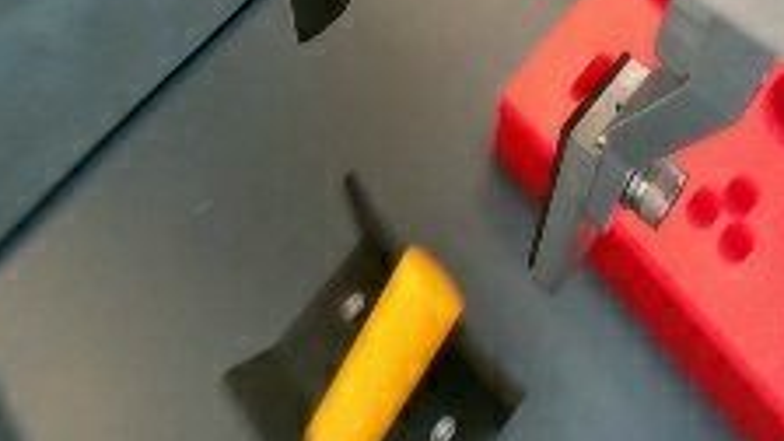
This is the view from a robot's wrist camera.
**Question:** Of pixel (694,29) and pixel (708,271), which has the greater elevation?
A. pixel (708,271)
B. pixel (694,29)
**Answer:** B. pixel (694,29)

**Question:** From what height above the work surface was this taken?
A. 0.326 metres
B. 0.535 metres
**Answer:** A. 0.326 metres

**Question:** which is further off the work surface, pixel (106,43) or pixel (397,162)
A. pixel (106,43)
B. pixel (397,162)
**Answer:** A. pixel (106,43)

